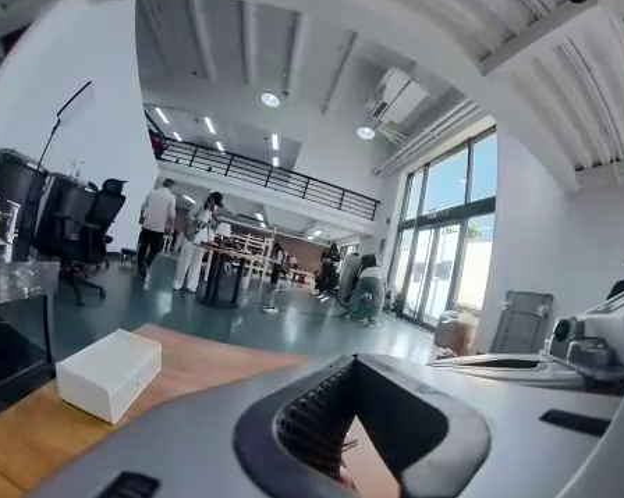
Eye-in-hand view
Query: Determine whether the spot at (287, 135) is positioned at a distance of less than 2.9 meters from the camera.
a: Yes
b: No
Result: b
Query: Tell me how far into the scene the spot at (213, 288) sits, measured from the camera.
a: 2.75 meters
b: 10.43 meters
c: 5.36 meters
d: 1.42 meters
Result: a
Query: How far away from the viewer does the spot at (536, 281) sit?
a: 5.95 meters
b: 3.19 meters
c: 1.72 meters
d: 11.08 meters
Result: c
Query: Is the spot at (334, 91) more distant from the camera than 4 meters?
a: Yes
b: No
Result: a
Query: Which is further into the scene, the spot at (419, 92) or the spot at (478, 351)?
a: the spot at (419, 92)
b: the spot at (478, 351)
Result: a
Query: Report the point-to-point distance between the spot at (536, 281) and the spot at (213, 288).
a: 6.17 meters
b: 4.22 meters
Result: b
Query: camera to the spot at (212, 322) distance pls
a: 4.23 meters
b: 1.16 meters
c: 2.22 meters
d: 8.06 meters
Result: c
